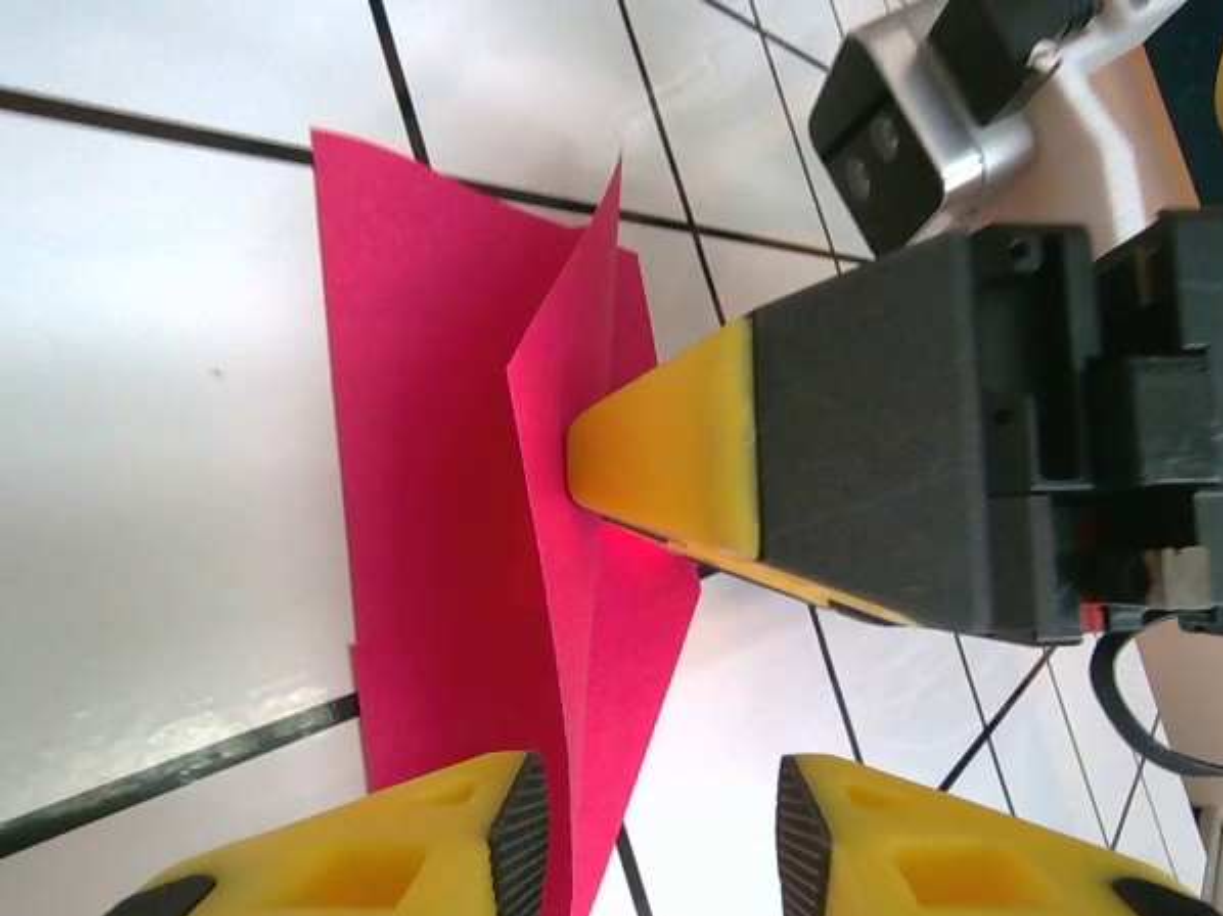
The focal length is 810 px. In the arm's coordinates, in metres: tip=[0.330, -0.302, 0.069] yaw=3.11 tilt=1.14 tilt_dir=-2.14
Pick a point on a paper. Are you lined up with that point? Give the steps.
Paper: at (520, 624)
Where the gripper would land if lowered straight down: (382, 811)
Offset right in the picture ~ 0.023 m
Offset up in the picture ~ 0.036 m
Picture right, in the arm's axes = (cos(yaw), sin(yaw)) = (cos(3.11), sin(3.11)) = (-1.000, 0.032)
Picture up, in the arm's axes = (-sin(yaw), cos(yaw)) = (-0.032, -1.000)
Move = offset right * picture right + offset up * picture up = 0.023 * (-1.000, 0.032) + 0.036 * (-0.032, -1.000) = (-0.024, -0.035) m
New position = tip + move = (0.330, -0.302) + (-0.024, -0.035) = (0.306, -0.337) m
Distance to move = sqrt((-0.024)**2 + (-0.035)**2) = 0.042 m
Lined up (within 0.02 m)? 0.042 >= 0.02, so no
